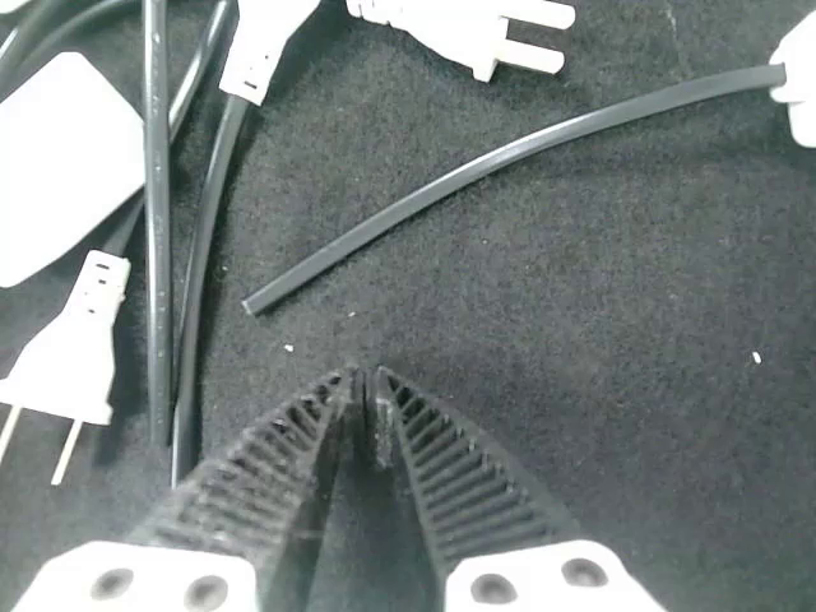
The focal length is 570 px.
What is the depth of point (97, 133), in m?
0.132
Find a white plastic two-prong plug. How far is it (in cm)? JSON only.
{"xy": [79, 362], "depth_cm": 13.2}
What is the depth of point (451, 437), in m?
0.104
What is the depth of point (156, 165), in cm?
13.4
